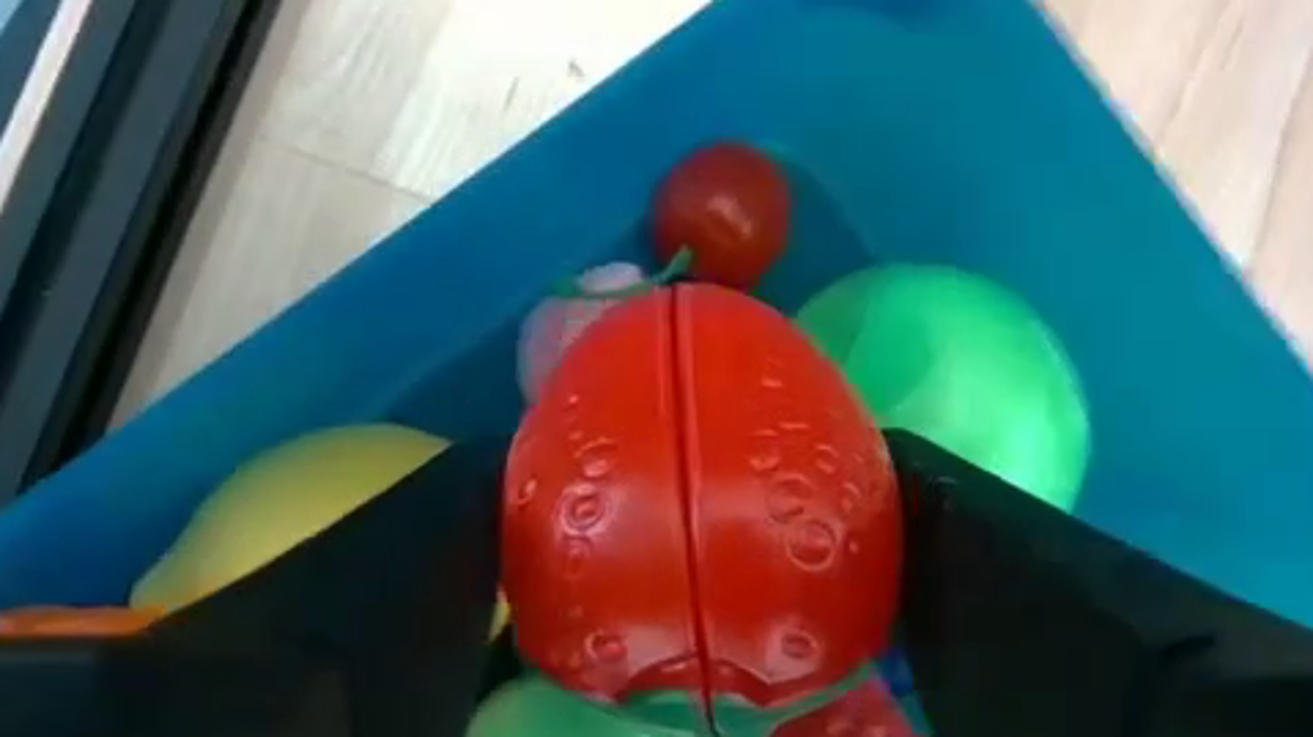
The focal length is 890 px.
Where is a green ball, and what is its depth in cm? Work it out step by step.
Pixel: (949, 357)
Opposite edges: (812, 296), (1086, 422)
Apparent size = sqrt((1086 - 812)^2 + (422 - 296)^2) = 302 px
Real size: about 4.2 cm
Distance = focal length * real size / apparent size = 890 * 4.2 / 302 = 12.4 cm
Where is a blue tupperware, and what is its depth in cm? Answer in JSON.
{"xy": [875, 58], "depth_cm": 12.6}
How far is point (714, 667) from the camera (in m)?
0.078
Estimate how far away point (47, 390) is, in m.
0.138
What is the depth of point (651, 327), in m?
0.094
